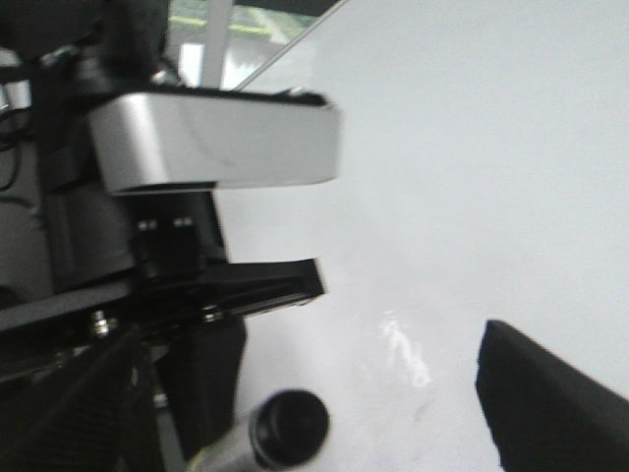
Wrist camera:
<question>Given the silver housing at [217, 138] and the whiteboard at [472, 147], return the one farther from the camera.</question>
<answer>The whiteboard</answer>
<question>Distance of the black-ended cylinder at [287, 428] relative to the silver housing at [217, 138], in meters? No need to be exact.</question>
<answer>About 0.07 m</answer>
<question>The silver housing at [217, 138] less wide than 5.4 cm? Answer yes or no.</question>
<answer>Yes</answer>
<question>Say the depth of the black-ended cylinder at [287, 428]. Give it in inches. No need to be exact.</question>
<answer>About 4 in</answer>
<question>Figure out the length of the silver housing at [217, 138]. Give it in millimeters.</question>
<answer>About 69 mm</answer>
